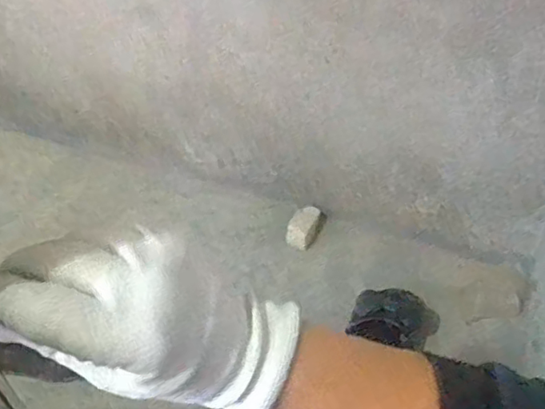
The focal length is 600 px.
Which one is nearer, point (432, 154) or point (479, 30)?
point (479, 30)

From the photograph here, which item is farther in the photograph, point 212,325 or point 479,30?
point 479,30

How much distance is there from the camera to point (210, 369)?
267 mm

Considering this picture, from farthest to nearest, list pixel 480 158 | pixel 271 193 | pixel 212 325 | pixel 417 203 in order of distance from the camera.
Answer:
pixel 271 193
pixel 417 203
pixel 480 158
pixel 212 325

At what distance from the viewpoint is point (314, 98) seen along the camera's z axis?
0.927 m

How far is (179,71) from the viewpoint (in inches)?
38.72

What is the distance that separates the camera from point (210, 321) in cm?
26.8

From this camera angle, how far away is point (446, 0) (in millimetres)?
760

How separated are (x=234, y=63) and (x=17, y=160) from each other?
530mm

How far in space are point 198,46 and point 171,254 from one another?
2.400 feet

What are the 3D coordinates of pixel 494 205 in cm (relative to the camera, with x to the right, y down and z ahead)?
(36.0, 0.1, 96.1)

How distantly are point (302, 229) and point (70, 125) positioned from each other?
0.487 metres

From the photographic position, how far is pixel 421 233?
1.023 meters

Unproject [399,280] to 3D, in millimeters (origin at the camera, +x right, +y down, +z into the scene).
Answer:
(232, 138, 1081)

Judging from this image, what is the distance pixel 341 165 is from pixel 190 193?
0.298 m

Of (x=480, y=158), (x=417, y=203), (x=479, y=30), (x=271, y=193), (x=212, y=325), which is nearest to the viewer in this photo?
(x=212, y=325)

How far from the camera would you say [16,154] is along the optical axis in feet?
4.000

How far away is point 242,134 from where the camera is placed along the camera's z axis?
103.4 cm

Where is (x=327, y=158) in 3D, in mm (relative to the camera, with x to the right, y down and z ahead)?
(93, -76, 1008)

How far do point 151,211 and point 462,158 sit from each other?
565 millimetres

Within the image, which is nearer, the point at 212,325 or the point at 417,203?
the point at 212,325

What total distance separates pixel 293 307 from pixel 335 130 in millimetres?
679

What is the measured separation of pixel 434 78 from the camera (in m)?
0.840
